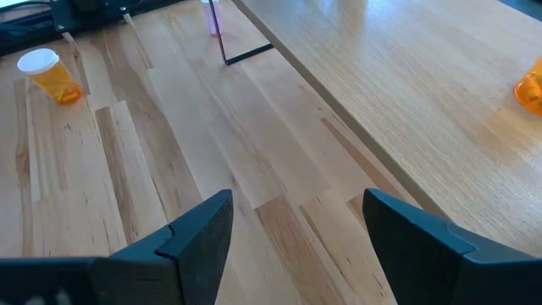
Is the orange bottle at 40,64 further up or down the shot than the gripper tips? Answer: In the shot, the orange bottle at 40,64 appears further up.
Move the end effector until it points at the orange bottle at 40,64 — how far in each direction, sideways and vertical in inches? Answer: 12.6in left and 1.6in up to line up with the orange bottle at 40,64.
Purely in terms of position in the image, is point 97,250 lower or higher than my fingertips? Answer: In the image, point 97,250 appears lower than the fingertips.
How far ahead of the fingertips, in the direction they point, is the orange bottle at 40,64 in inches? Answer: Still 10.8in.
